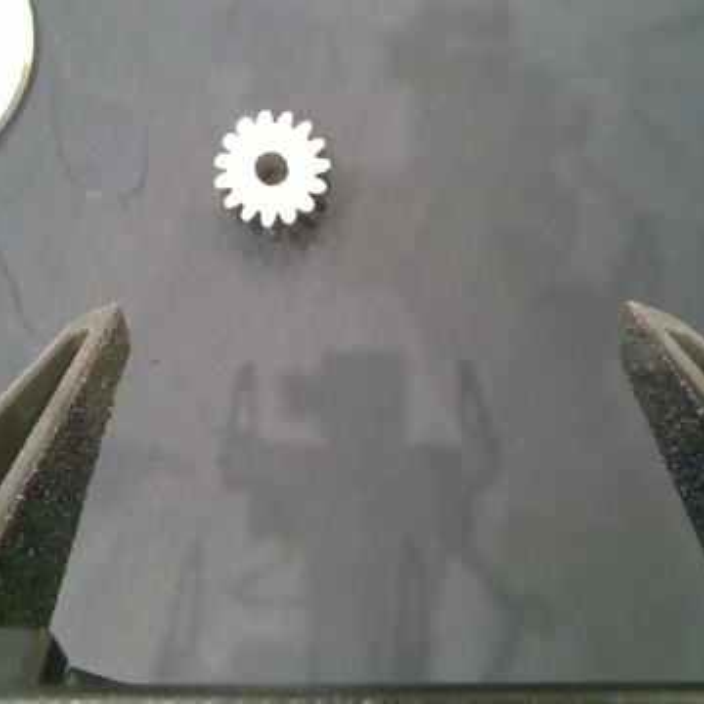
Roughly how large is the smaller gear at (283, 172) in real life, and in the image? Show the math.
Real span ≈ 4.8 cm
Opposite edges: (225, 151), (328, 189)
Apparent span = √((328 - 225)² + (189 - 151)²) = 110 px
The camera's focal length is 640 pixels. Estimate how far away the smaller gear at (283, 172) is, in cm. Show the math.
Distance from the camera = focal length · real span / apparent span = 640 · 4.8 / 110 = 27.9 cm
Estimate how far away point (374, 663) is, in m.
0.306
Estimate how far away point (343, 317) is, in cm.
30.5
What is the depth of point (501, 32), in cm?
30.0
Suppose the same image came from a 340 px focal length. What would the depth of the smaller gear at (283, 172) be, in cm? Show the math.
Distance from the camera = focal length · real span / apparent span = 340 · 4.8 / 110 = 14.8 cm
